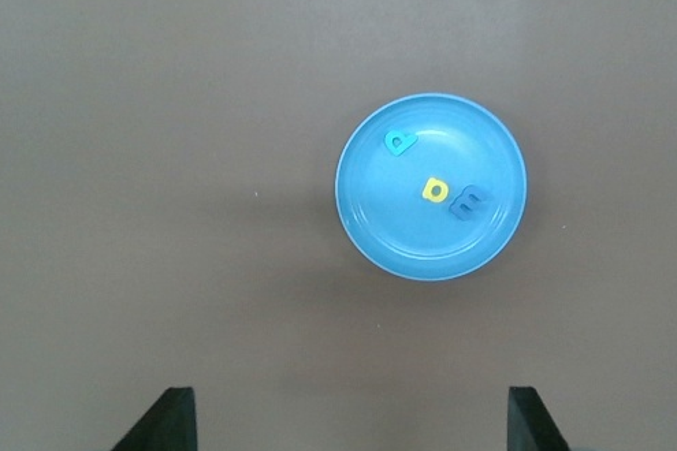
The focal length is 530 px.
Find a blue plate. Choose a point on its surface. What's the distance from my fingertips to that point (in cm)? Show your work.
Where the fingertips would meet: at (353, 398), depth ≈ 16.4 cm
Blue plate: at (432, 179), depth ≈ 56.2 cm
Forward = object depth - fingertip depth = 56.2 - 16.4 = 39.8 cm
Right of the fingertips ≈ 5.9 cm
Down from the fingertips ≈ -8.2 cm
Straight-line distance = √(forward² + right² + down²) = √(39.8² + 5.9² + (-8.2)²) = 41.1 cm
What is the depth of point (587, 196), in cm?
57.0
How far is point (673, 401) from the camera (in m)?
0.617
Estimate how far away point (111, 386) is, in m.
0.627
